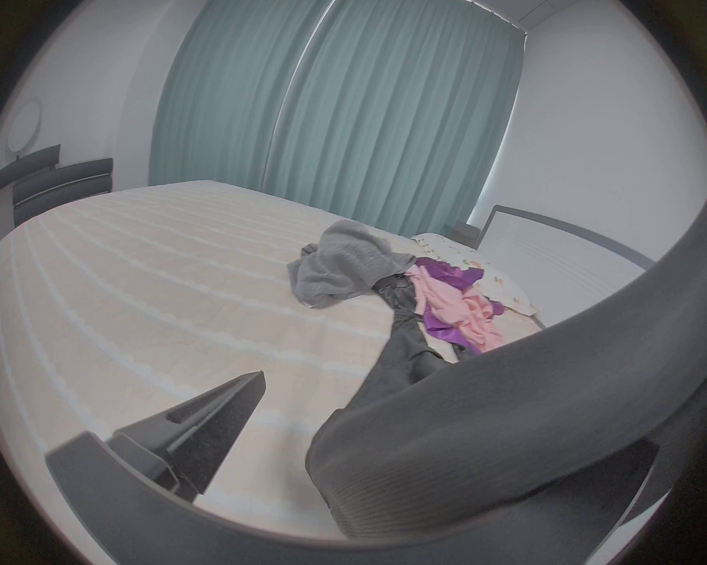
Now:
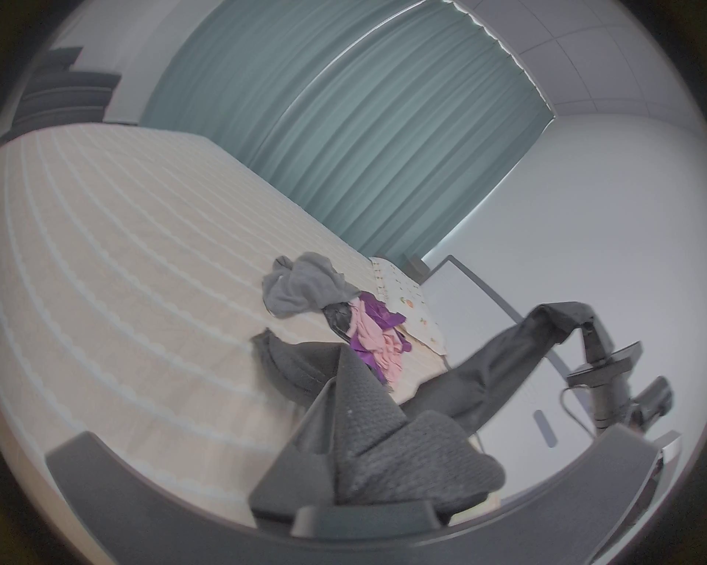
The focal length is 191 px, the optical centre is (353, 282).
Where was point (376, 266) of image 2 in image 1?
[422, 242]
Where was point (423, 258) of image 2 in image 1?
[468, 221]
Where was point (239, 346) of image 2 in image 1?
[259, 352]
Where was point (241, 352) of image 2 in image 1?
[263, 360]
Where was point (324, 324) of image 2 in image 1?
[382, 306]
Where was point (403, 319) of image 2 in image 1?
[480, 274]
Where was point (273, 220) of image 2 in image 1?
[295, 222]
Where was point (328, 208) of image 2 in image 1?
[351, 205]
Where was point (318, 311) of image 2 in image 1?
[370, 292]
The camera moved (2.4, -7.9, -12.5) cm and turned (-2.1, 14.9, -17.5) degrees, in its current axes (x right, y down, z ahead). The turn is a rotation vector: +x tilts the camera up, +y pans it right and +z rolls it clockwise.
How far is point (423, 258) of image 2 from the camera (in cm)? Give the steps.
Same point in image 1: (468, 221)
Lens distortion: too large to triangulate
Depth ≈ 170.7 cm
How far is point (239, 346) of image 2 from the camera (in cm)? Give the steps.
Same point in image 1: (259, 352)
Lens distortion: too large to triangulate
Depth ≈ 29.0 cm
